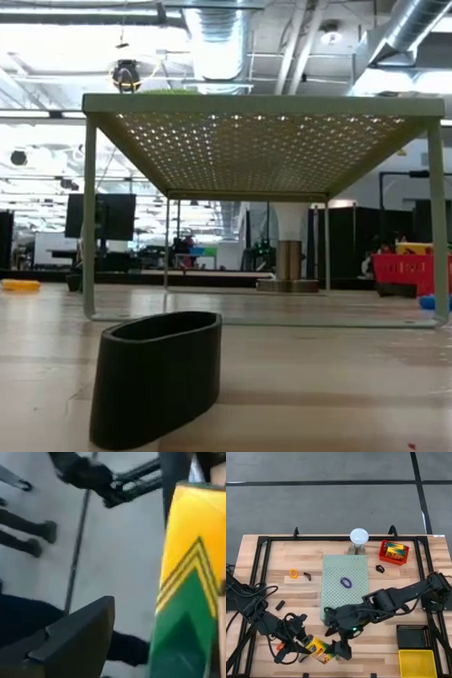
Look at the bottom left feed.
Which is closer to the camera if you compare the yellow-green box located at x=191, y=577 and the spot at x=77, y=577? Answer in a sentence. -> The yellow-green box located at x=191, y=577 sits closer.
Straight-line distance, the spot at x=34, y=517 to the yellow-green box located at x=191, y=577? I need it in feet. Tell me briefly. -> ~10 ft
10 ft — is the spot at x=123, y=551 closer than that to the camera? Yes or no? -> yes
Could you estimate how far the spot at x=39, y=454 is from the camera? I need it in feet. Answer in a sentence. -> It's 12 ft away.
The spot at x=75, y=465 is how far from the camera? I need it in feet. Answer in a sentence. -> The depth is 2 ft.
depth of the spot at x=42, y=567
I need it in feet. Tell me briefly. -> Close to 8 ft.
